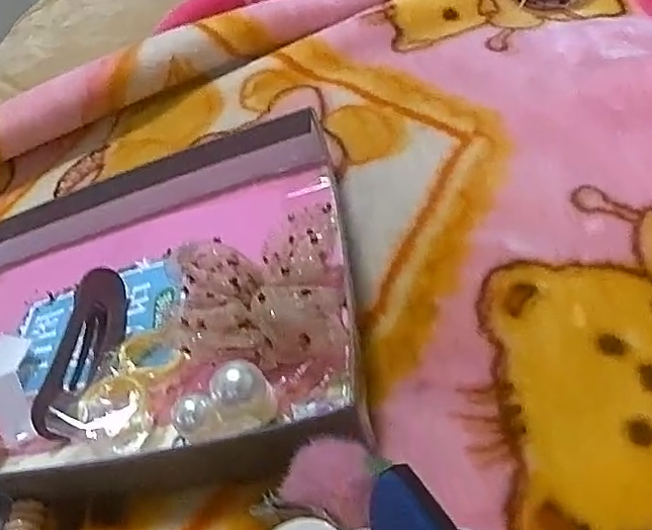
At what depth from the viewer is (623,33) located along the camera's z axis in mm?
390

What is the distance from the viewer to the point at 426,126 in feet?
1.302

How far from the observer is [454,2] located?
0.484 metres

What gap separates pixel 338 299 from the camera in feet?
0.907

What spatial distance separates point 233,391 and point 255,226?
0.149m

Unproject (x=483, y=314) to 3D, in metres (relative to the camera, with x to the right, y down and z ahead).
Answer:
(0.075, 0.021, 0.285)

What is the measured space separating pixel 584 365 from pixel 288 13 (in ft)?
1.325

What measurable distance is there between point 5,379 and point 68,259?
13.5cm

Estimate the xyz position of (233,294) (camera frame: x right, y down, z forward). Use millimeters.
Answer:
(-47, 15, 309)

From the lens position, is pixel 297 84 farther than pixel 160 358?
Yes

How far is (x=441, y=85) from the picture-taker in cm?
42.0

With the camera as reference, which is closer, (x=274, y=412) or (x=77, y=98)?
(x=274, y=412)

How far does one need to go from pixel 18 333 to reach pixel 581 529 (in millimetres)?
354

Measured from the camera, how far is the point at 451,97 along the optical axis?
1.334 ft

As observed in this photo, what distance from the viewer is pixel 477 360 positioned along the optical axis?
0.269 metres

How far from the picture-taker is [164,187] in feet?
1.368

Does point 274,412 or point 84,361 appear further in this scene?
point 84,361

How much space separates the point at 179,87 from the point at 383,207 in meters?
0.281

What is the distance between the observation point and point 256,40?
0.525m

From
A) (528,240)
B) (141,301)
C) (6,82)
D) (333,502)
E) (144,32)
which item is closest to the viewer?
(333,502)

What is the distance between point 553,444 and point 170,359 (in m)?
0.189

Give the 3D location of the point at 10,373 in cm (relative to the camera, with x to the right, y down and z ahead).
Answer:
(-18.3, 6.4, 32.7)

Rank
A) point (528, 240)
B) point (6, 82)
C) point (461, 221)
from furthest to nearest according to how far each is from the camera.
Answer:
point (6, 82)
point (461, 221)
point (528, 240)
